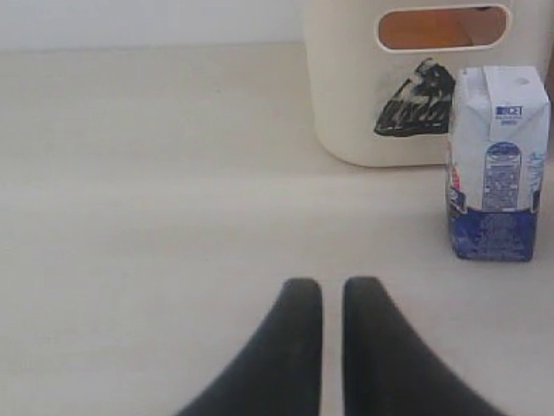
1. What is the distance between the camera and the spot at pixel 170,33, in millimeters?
Roughly 687 mm from the viewpoint.
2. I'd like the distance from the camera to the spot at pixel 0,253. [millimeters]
Maybe 447 mm.
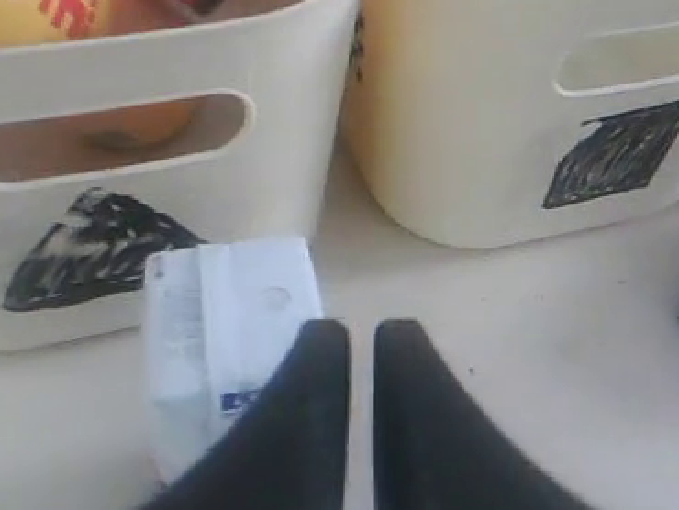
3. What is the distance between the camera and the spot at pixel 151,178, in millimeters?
Roughly 278 mm from the viewpoint.
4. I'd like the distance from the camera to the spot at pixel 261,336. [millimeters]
Maybe 223 mm.
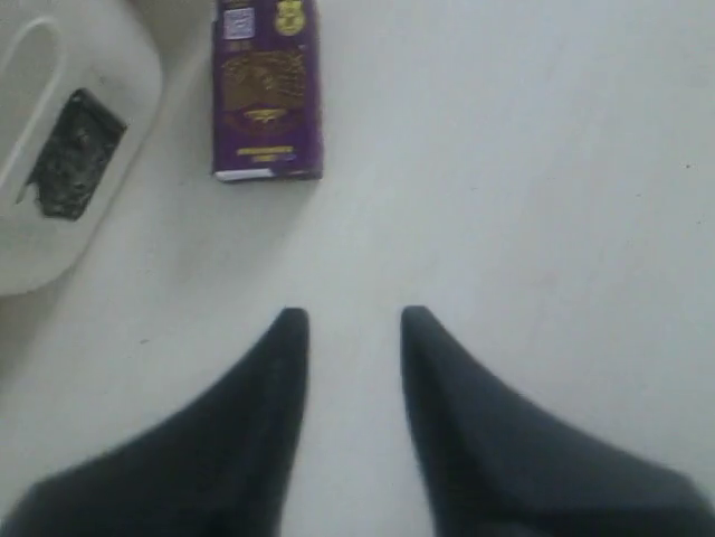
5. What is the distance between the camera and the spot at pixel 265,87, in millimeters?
Roughly 258 mm from the viewpoint.
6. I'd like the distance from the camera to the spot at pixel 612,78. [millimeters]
Maybe 280 mm.
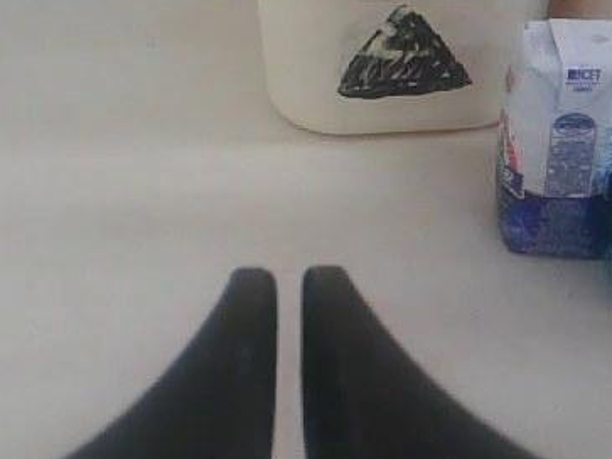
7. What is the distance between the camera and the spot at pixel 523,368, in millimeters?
Roughly 350 mm from the viewpoint.
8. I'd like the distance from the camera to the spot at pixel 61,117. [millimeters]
Maybe 516 mm.
